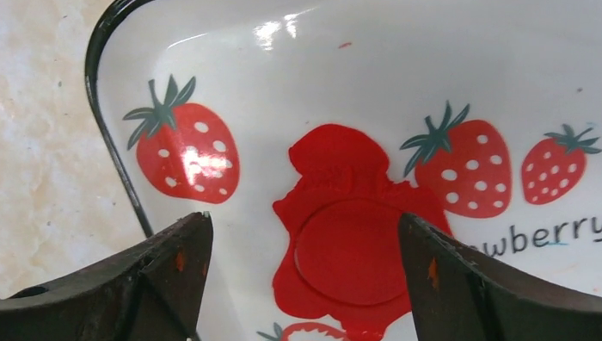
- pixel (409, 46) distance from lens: 6 inches
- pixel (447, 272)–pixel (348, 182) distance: 4 inches
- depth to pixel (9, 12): 7 inches
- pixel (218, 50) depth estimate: 7 inches
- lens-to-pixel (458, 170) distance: 7 inches
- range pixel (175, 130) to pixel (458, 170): 5 inches
